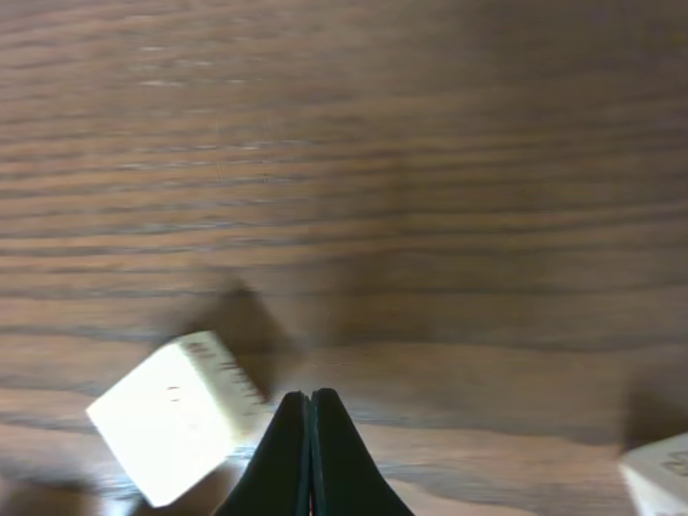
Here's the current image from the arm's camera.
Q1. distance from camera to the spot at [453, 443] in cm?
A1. About 14 centimetres.

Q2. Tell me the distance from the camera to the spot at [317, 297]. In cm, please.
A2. About 14 centimetres.

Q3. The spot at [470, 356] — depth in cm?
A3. About 14 centimetres.

